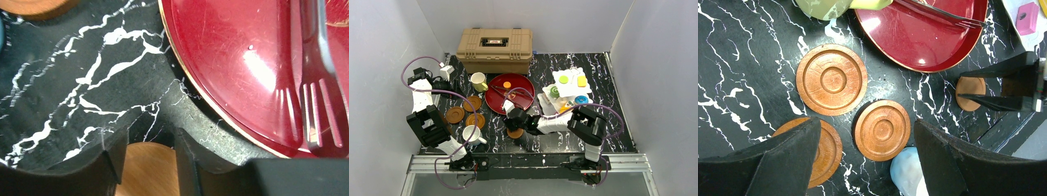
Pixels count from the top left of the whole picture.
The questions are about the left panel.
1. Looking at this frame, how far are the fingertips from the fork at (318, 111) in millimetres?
Approx. 121 millimeters
